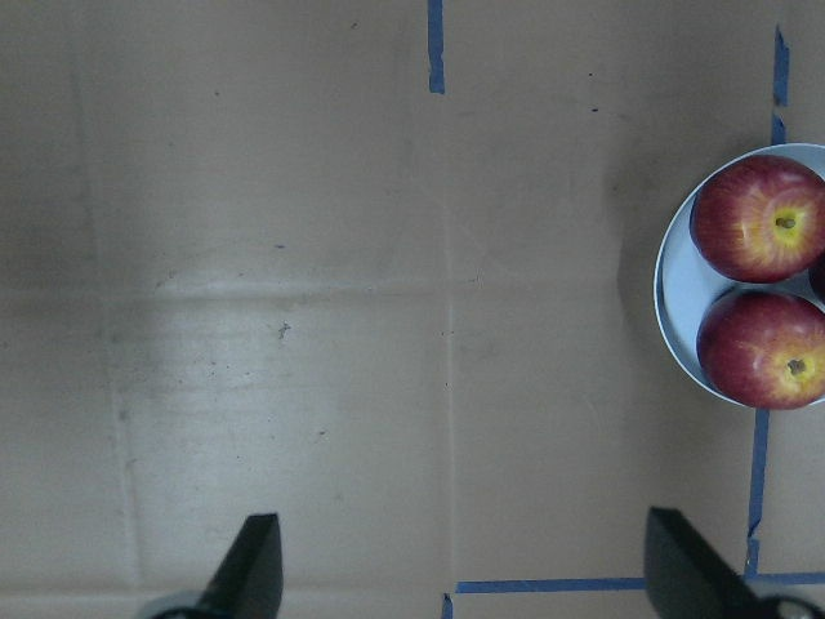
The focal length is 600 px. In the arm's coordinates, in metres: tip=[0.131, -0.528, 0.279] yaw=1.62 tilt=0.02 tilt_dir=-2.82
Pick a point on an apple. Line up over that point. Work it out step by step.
Apple: at (757, 216)
Going straight down, the gripper lands at: (436, 359)
Error right in the image ≈ 0.187 m
Error up in the image ≈ 0.093 m
Image right, in the arm's axes = (cos(yaw), sin(yaw)) = (cos(1.62), sin(1.62)) = (-0.049, 0.999)
Image up, in the arm's axes = (-sin(yaw), cos(yaw)) = (-0.999, -0.049)
Move = error right · image right + error up · image up = 0.187 · (-0.049, 0.999) + 0.093 · (-0.999, -0.049) = (-0.102, 0.182) m
Goal = tip + move = (0.131, -0.528) + (-0.102, 0.182) = (0.029, -0.346) m
Length of the move = √((-0.102)² + 0.182²) = 0.209 m
Lined up before moving (within 0.02 m)? 0.209 ≥ 0.02, so no
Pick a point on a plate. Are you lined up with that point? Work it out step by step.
Plate: at (689, 284)
Going straight down, the gripper lands at: (436, 359)
Error right in the image ≈ 0.175 m
Error up in the image ≈ 0.051 m
Image right, in the arm's axes = (cos(yaw), sin(yaw)) = (cos(1.62), sin(1.62)) = (-0.049, 0.999)
Image up, in the arm's axes = (-sin(yaw), cos(yaw)) = (-0.999, -0.049)
Move = error right · image right + error up · image up = 0.175 · (-0.049, 0.999) + 0.051 · (-0.999, -0.049) = (-0.060, 0.172) m
Goal = tip + move = (0.131, -0.528) + (-0.060, 0.172) = (0.071, -0.356) m
Length of the move = √((-0.060)² + 0.172²) = 0.182 m
Lined up (within 0.02 m)? 0.182 ≥ 0.02, so no
